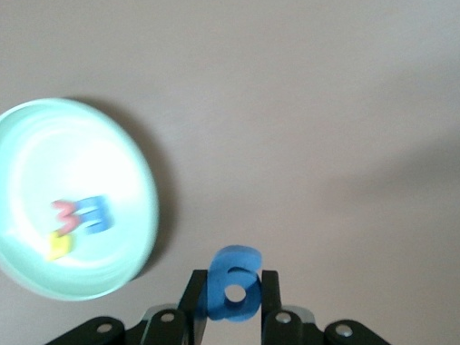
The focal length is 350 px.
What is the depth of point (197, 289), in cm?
14.1
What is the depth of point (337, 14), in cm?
29.0
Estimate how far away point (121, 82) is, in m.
0.331
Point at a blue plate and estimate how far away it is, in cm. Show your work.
Pixel: (63, 201)
Endpoints: (16, 107), (109, 292)
Apparent size = √((109 − 16)² + (292 − 107)²) = 207 px
Real size ≈ 19.8 cm
Distance from the camera = focal length × real size / apparent size = 350 × 19.8 / 207 = 33.5 cm
